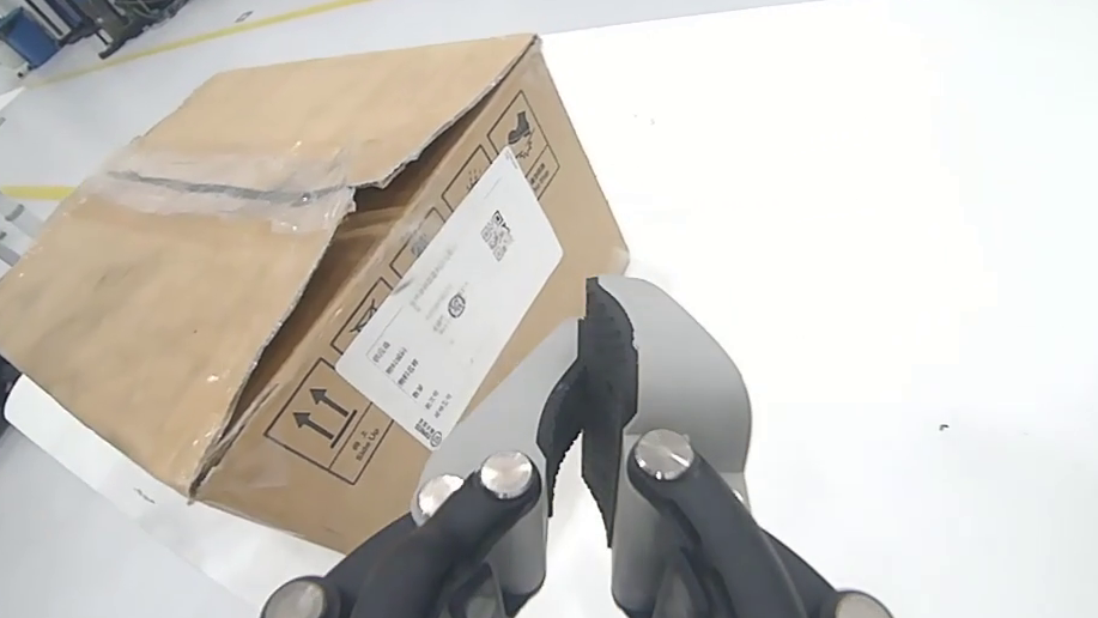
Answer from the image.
the white label at (419,359) max extent:
12.6 centimetres
range the white label at (419,359) to the box at (260,259):
7.5 centimetres
